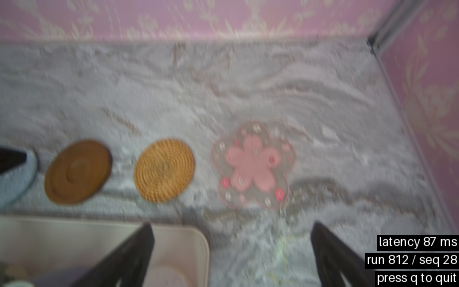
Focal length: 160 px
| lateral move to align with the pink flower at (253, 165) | 0.044 m to the right |
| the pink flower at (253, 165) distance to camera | 0.288 m |
